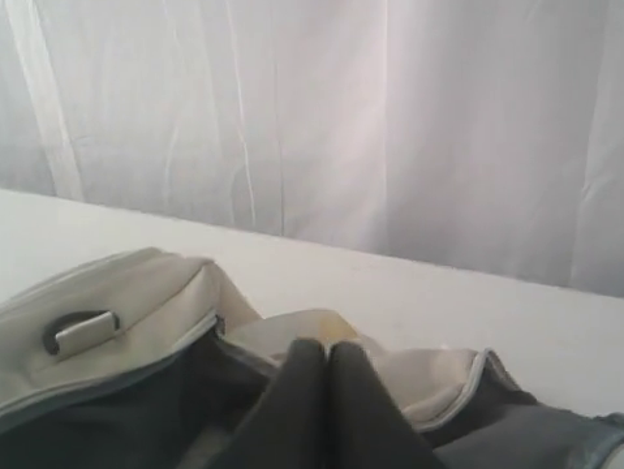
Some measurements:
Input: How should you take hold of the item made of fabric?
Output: Pinch its raised edge gently.
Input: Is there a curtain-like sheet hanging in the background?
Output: Yes, a pale sheet hangs across the background.
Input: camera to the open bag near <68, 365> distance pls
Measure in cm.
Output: 43.8
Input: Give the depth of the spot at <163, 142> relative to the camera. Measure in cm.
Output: 104.8
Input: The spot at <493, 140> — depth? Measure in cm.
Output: 79.4
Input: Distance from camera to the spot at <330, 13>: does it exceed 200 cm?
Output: no
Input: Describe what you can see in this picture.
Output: A beige fabric bag with a dark grey interior lies open on a white surface in front of a pale curtain, with dark gripper fingers in the foreground.
